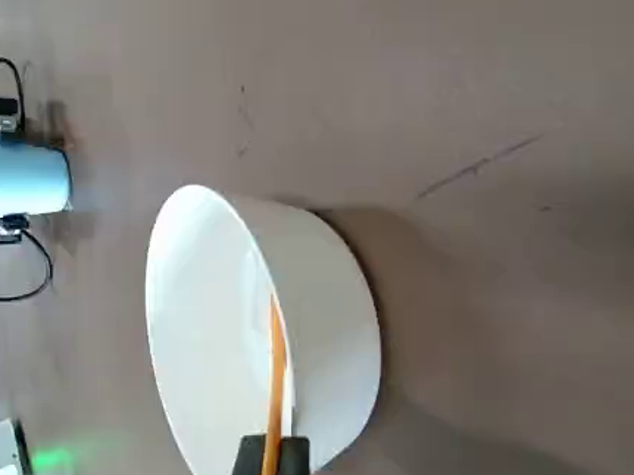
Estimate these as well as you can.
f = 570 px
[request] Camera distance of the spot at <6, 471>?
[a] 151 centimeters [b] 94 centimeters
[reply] [b] 94 centimeters
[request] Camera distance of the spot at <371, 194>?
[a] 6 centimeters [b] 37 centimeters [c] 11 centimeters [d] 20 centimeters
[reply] [d] 20 centimeters
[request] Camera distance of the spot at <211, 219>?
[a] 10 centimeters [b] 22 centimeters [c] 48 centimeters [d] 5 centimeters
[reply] [b] 22 centimeters
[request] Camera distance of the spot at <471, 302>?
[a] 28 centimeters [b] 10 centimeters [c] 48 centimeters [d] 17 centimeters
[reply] [d] 17 centimeters
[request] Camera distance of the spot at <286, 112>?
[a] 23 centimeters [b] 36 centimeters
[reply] [a] 23 centimeters
